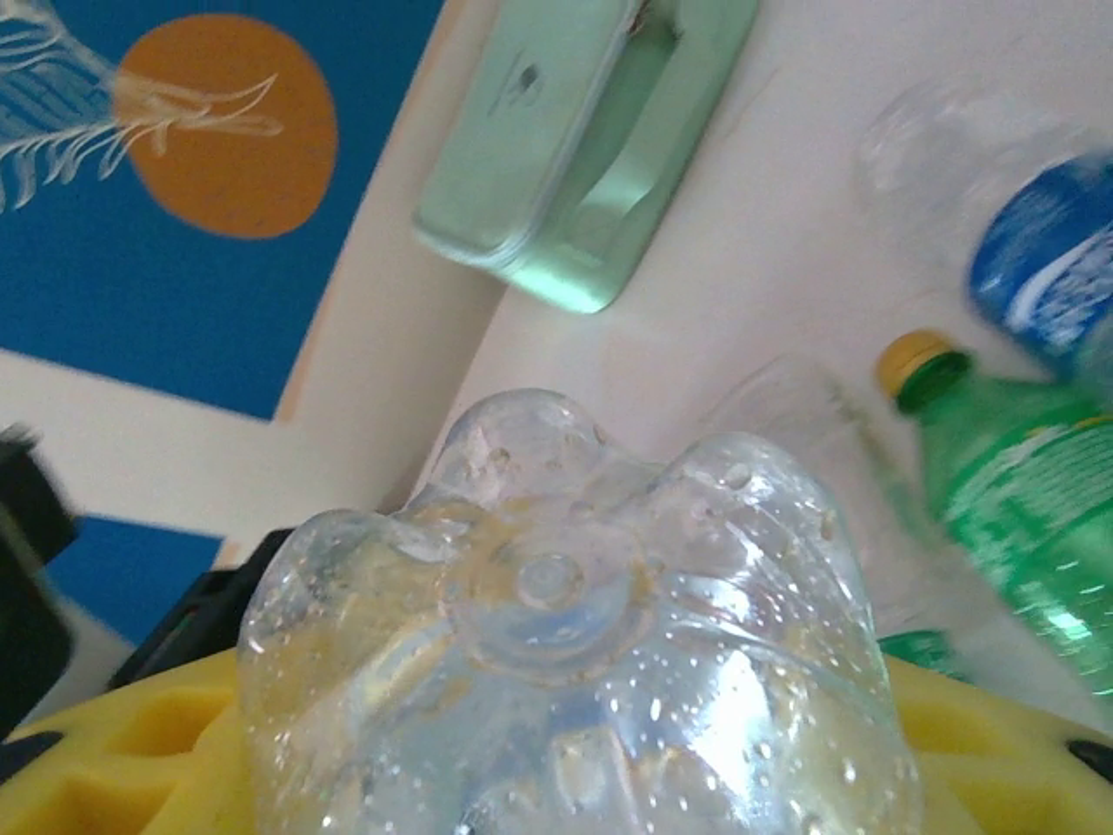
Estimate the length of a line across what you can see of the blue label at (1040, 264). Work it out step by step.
Physical span ≈ 5.5 cm
Endpoints: (1040, 174), (1040, 357)
Span in pixels = 357 − 174 = 183 px
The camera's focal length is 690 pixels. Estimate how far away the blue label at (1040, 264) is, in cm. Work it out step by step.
Depth = focal length × physical span ÷ span in pixels = 690 × 5.5 ÷ 183 = 20.7 cm
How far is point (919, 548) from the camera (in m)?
0.227
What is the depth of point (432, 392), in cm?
67.2
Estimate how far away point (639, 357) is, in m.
0.431
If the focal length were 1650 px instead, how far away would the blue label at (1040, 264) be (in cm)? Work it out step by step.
Depth = focal length × physical span ÷ span in pixels = 1650 × 5.5 ÷ 183 = 49.6 cm
